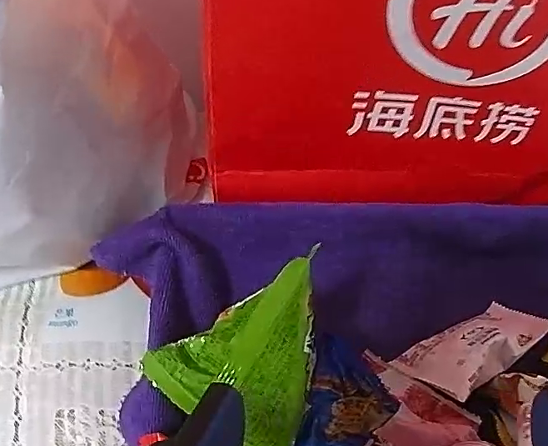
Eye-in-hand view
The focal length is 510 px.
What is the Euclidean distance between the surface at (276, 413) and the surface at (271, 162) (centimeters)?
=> about 12.4 cm
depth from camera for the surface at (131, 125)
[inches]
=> about 9.3 in
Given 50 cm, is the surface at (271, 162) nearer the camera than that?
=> yep
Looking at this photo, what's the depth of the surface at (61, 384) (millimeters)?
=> about 237 mm
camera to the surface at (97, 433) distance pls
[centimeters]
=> about 22.2 cm
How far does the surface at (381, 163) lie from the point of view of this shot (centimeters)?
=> about 26.1 cm
